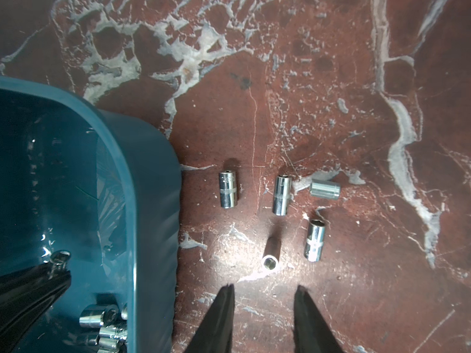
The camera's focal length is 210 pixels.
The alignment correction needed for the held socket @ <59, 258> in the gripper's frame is 16 cm to the left and 4 cm down.
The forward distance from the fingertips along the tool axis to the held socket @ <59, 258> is 6 cm.
